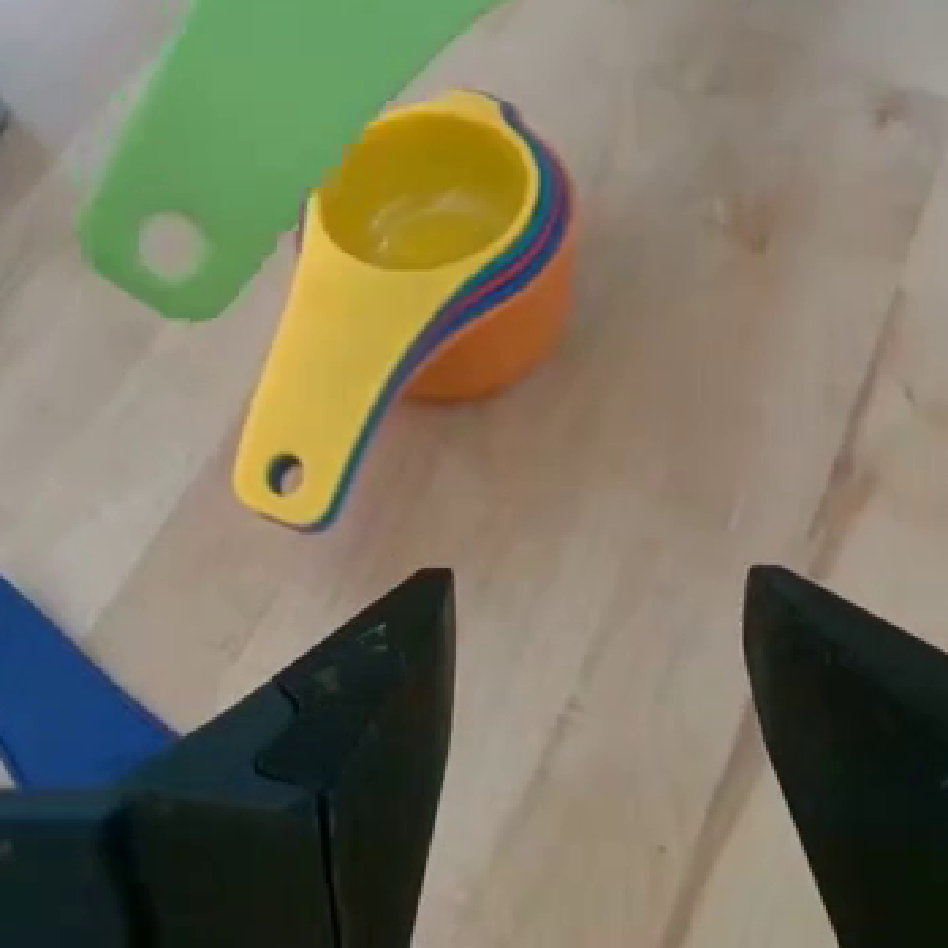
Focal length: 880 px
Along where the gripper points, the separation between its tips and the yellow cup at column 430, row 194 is 19.0 cm.
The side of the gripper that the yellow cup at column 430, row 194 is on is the left.
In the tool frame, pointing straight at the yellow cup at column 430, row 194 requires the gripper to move up.
